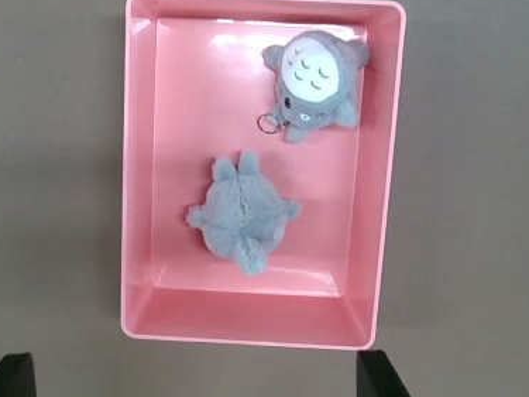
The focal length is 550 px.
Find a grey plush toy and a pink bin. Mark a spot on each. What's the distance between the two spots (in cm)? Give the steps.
Grey plush toy: at (243, 216), depth ≈ 52.8 cm
Pink bin: at (198, 81), depth ≈ 57.6 cm
Gap across the image ≈ 14.5 cm
Depth gap = 57.6 − 52.8 = 4.8 cm
Distance = √(gap across the image² + depth gap²) = √(14.5² + 4.8²) = 15.3 cm
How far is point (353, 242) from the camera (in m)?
0.59
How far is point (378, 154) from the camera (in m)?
0.52
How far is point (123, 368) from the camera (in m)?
0.63
